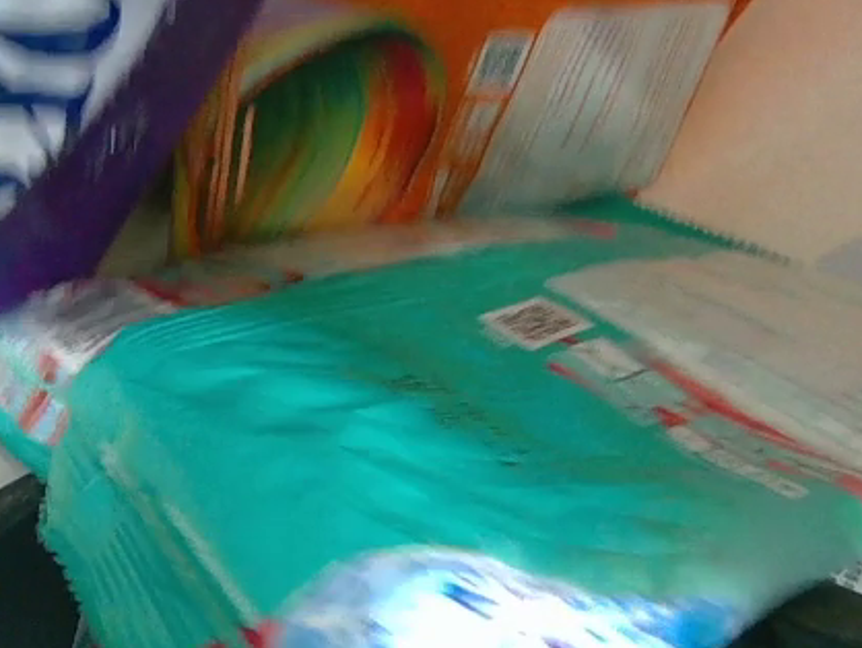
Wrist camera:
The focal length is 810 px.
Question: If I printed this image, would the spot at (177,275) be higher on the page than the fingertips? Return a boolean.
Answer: true

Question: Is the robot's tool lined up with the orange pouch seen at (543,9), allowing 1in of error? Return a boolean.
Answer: false

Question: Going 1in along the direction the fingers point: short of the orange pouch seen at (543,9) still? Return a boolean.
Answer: true

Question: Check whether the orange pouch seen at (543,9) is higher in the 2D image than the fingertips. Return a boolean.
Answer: true

